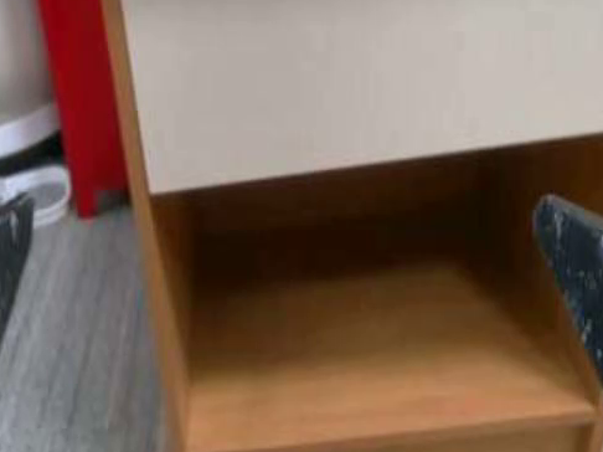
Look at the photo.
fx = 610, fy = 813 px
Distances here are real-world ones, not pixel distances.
Please compute the straight-line distance between point column 379, row 209 and point column 540, row 133.
Roughly 14.2 inches
Please compute the straight-line distance between point column 250, row 431 and point column 274, row 246.
Roughly 9.2 inches
Please compute the straight-line distance between point column 160, row 248 and point column 149, row 286.
Roughly 0.9 inches
depth of point column 149, row 286
Roughly 18.5 inches
Distance of point column 250, row 431 from the lens?
Roughly 22.2 inches
What's the camera's distance to point column 160, row 248?
Roughly 18.4 inches
